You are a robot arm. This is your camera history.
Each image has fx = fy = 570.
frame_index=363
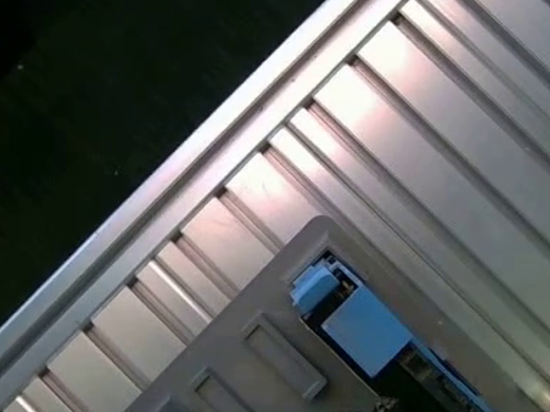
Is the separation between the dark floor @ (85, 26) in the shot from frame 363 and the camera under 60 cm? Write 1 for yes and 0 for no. 0
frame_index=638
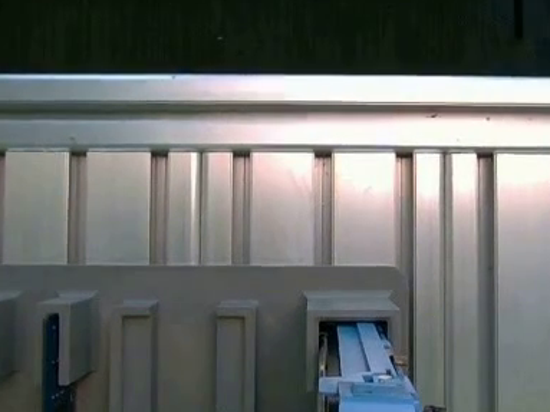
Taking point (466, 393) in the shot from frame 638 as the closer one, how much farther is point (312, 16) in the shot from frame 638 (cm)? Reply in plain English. Point (312, 16) in the shot from frame 638 sits 83 cm further back.
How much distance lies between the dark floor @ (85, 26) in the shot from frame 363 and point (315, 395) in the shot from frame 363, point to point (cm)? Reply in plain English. 109 cm
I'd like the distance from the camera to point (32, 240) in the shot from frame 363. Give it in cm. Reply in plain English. It's about 121 cm away.
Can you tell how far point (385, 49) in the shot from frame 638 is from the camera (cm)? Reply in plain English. Looks like 108 cm.
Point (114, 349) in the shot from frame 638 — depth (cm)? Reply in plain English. That's 26 cm.
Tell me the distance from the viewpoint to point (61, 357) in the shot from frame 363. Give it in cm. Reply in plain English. I'd estimate 37 cm.
